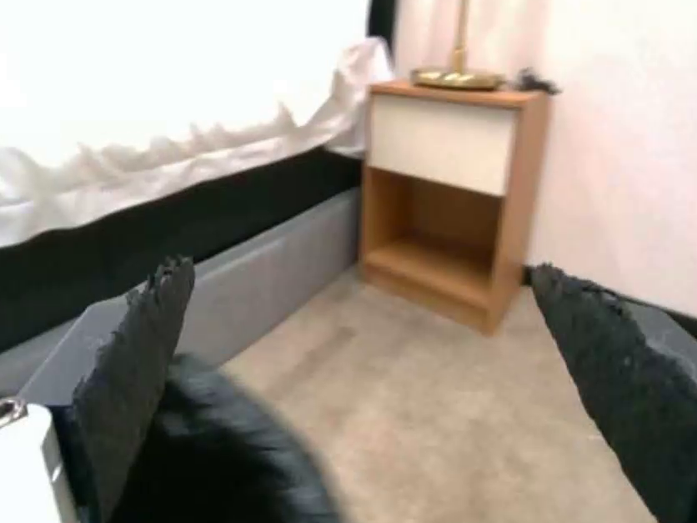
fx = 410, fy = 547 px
Hey, how wide's the wooden nightstand at x=452, y=198, in meters? No need to be exact. -> ~0.5 m
